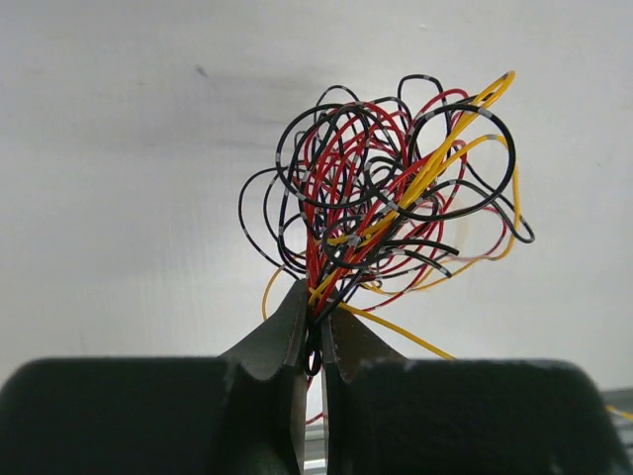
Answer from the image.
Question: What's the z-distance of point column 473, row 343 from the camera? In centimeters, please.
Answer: Somewhere near 32 cm.

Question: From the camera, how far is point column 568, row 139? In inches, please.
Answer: 10 in.

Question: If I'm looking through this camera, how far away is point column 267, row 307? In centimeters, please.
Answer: I'd say 28 cm.

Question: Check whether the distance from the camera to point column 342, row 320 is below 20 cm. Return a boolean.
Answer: true

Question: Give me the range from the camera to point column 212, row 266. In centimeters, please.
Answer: I'd estimate 26 cm.

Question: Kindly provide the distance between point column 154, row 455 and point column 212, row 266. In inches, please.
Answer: Roughly 9 in in a straight line.

